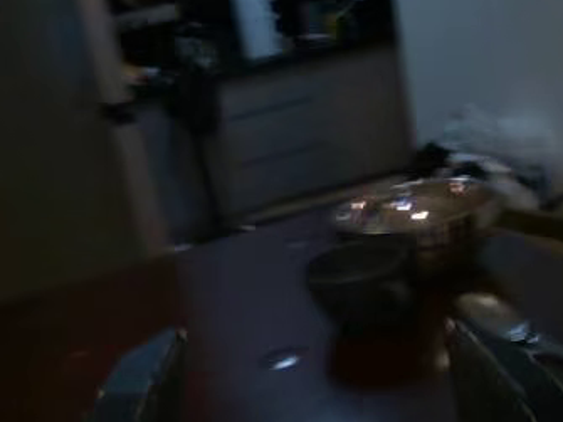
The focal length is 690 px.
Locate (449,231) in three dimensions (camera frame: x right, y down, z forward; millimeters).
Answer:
(156, 19, 637)

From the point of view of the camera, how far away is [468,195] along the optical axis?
2.416 feet

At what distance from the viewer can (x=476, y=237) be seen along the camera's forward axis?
2.167ft

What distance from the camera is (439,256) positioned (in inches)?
25.59

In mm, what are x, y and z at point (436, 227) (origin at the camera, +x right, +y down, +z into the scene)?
(143, 15, 635)

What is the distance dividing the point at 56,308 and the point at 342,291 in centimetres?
44.7

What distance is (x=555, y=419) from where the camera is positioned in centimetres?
7.8

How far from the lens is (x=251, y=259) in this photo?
2.838 feet

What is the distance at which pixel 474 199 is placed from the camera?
0.72 metres

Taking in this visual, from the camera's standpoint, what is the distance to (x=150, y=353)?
9.2cm

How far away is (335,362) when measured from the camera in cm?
54.7

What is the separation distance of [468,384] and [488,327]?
445 millimetres

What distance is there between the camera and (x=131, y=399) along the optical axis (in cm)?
8.2

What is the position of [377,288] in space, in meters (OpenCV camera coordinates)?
(0.078, 0.063, 0.556)
